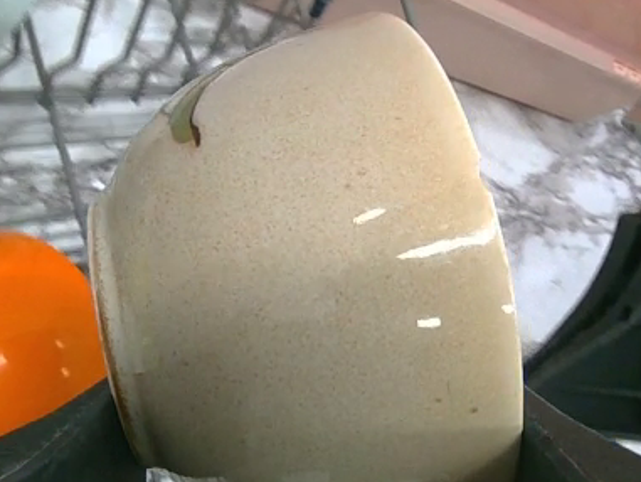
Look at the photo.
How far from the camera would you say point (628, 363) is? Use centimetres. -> 29.6 centimetres
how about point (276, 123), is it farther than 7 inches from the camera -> No
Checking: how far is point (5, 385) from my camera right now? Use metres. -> 0.228 metres
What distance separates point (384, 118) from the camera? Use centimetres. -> 10.4 centimetres
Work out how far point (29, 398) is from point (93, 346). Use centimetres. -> 3.0 centimetres
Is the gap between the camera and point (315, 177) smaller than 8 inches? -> Yes
